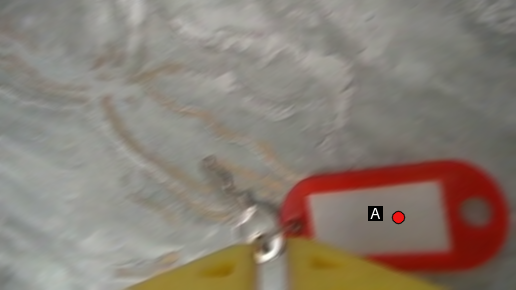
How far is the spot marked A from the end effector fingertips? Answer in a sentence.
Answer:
The gap is 0.031 m.
